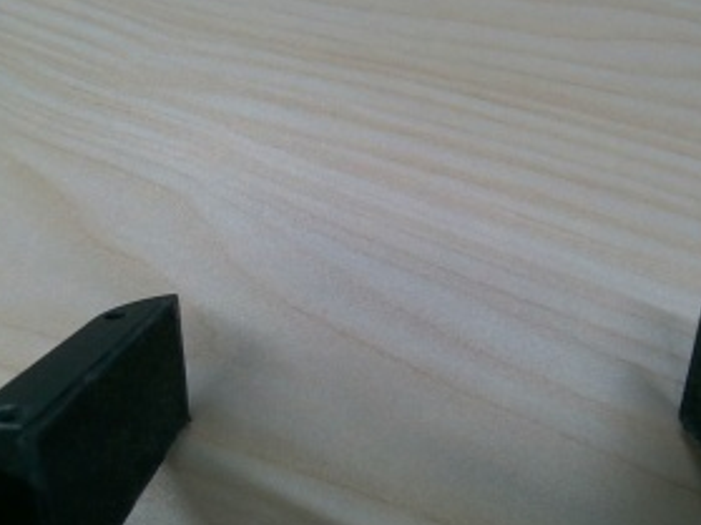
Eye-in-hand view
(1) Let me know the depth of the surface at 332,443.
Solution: Roughly 9.5 cm from the viewpoint.
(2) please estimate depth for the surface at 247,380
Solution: The camera is 10.1 cm from the surface at 247,380.
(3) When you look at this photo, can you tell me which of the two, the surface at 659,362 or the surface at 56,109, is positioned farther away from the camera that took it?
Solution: It would be the surface at 56,109.
